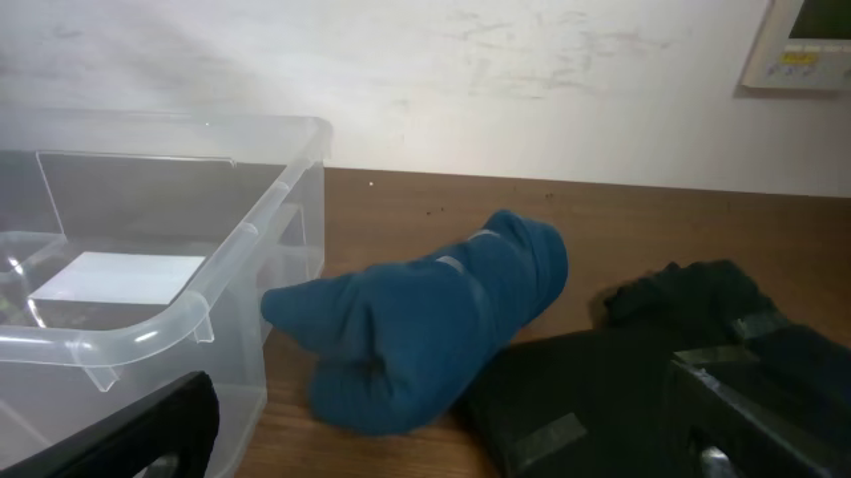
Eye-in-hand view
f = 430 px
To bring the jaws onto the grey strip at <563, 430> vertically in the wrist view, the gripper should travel 4.2 inches down.
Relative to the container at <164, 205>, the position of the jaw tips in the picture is lower.
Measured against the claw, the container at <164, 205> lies left.
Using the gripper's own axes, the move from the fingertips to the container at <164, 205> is 10.2 inches left, 3.0 inches down and 12.9 inches forward.
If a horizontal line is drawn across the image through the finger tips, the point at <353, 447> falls below it.
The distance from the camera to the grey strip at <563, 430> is 8.5 inches.
